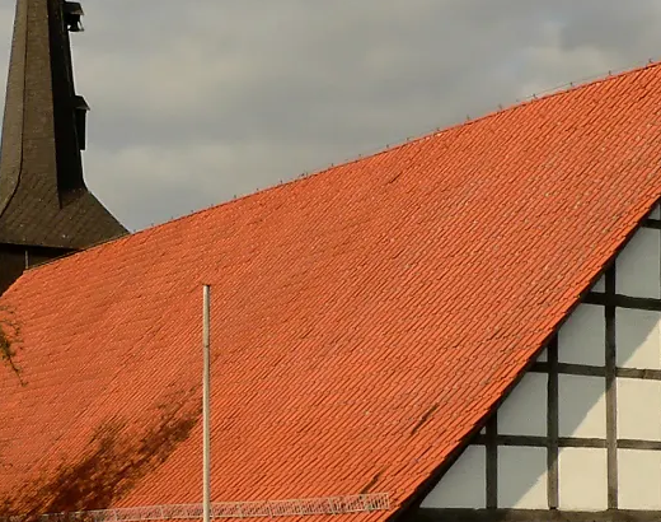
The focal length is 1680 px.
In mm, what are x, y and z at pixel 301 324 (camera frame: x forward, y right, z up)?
(27148, -455, -1016)

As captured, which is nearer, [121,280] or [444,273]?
[444,273]

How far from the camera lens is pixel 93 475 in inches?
1078

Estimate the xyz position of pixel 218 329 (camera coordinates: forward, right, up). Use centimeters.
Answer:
(2972, -196, -120)

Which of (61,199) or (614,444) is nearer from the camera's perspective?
(614,444)

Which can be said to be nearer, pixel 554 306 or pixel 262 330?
pixel 554 306

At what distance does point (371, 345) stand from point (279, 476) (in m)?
2.83

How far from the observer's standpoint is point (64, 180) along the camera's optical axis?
43.3 m

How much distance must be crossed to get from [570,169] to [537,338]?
16.3 ft

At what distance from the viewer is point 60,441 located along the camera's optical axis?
30.2 m

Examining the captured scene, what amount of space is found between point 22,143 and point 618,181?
73.8ft

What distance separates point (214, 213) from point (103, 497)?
10.8 m

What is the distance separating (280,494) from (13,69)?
2418cm

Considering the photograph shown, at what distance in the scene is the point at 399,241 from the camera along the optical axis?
27473 mm

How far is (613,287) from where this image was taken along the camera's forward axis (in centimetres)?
2258

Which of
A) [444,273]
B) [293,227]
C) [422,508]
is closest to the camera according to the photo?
[422,508]

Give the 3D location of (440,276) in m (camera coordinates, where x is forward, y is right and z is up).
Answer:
(25.17, 1.65, -0.24)

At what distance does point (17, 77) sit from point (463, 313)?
75.1 ft

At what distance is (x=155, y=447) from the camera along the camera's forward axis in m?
26.5

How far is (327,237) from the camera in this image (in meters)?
30.0

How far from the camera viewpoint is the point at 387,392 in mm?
22915

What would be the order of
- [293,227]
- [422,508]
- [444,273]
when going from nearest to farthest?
[422,508] < [444,273] < [293,227]

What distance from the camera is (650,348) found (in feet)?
75.2
